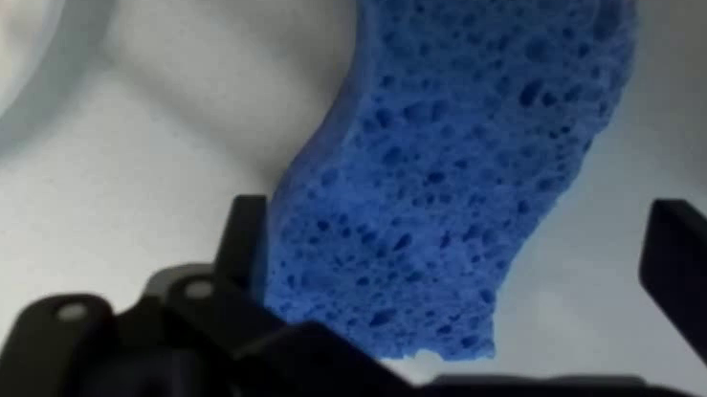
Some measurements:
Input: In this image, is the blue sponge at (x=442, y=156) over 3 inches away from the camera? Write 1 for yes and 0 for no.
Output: 1
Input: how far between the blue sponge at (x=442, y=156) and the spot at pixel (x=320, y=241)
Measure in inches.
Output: 1.5 inches
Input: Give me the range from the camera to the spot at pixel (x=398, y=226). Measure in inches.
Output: 7.0 inches
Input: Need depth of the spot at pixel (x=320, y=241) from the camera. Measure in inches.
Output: 7.0 inches
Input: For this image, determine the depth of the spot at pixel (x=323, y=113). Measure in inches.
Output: 7.3 inches
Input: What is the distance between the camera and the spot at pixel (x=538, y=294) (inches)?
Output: 9.2 inches
